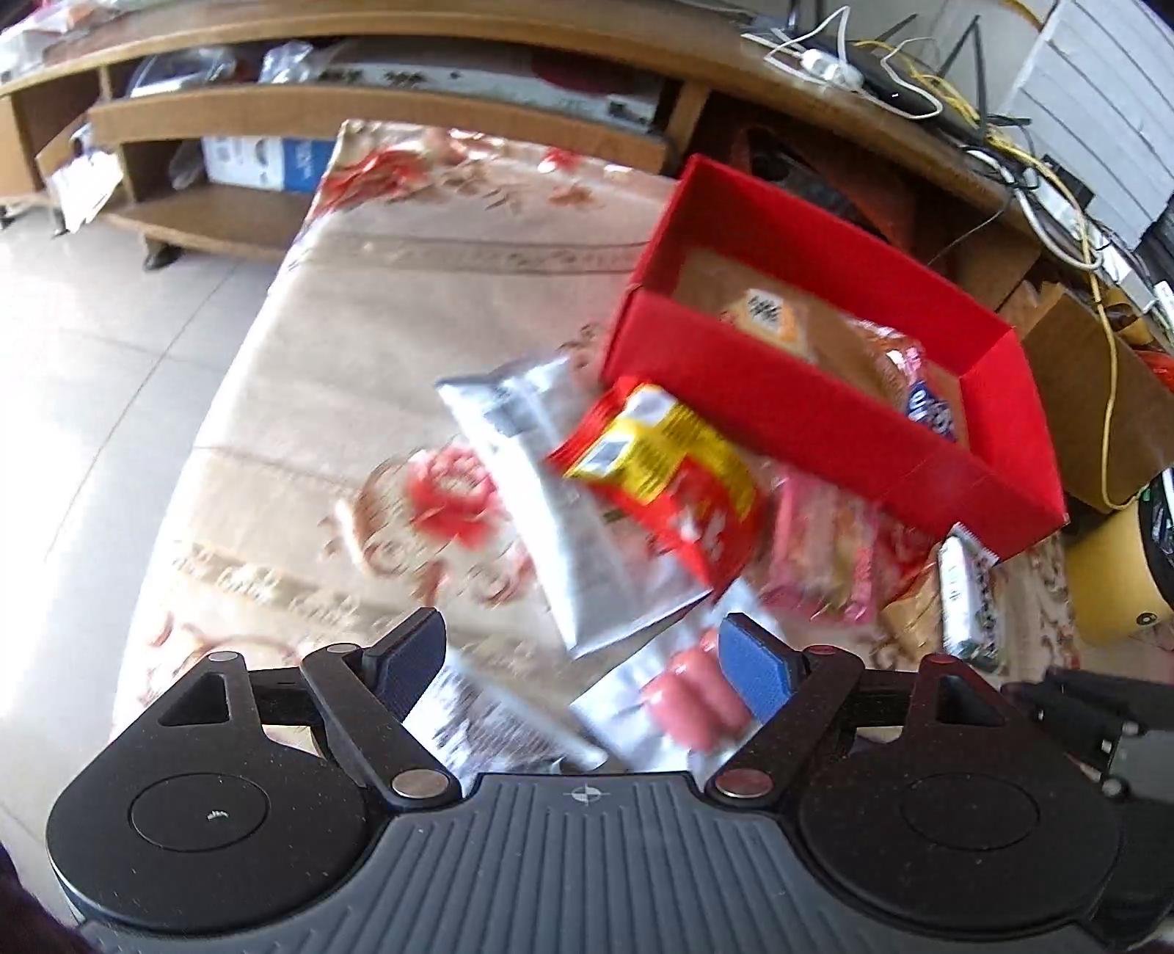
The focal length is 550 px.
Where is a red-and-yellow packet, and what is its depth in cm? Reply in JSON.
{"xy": [661, 478], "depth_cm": 21.6}
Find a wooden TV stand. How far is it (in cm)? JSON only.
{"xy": [382, 109], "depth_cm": 34.9}
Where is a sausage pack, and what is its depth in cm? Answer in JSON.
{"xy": [690, 698], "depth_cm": 19.9}
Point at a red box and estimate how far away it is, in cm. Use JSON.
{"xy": [808, 397], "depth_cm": 23.6}
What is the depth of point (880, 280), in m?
0.339
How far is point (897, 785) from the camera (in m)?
0.054
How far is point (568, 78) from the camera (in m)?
0.366
